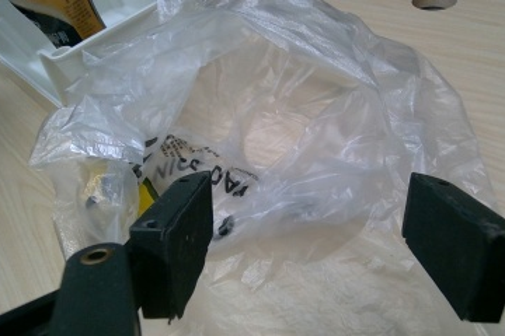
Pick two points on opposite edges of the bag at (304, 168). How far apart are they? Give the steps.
Physical span: about 28.2 cm
Opposite edges: (42, 168), (483, 168)
Span in pixels = 483 - 42 = 441 px
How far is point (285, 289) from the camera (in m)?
0.18
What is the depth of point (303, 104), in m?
0.28
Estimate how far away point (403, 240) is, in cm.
18.4
